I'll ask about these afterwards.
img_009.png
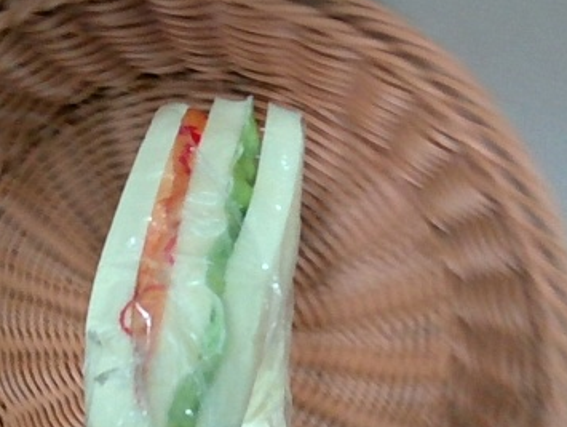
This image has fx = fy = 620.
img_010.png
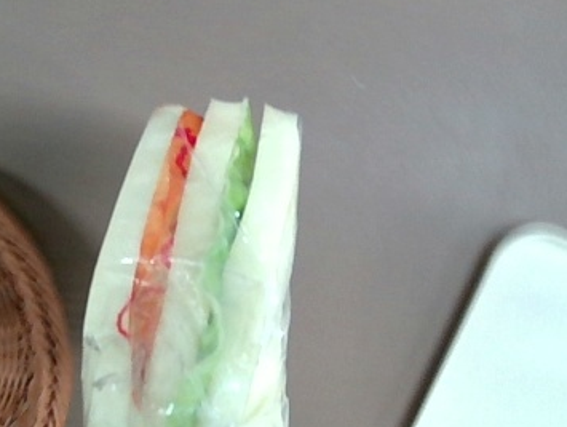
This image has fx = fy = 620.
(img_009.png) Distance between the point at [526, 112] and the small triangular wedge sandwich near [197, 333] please About 16.9 cm
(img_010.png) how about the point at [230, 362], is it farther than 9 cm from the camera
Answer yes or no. Yes
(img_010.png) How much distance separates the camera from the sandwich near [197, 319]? About 13.3 cm
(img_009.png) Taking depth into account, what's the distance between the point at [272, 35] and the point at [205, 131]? About 5.8 cm
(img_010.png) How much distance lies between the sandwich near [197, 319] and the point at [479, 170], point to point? About 33.8 cm
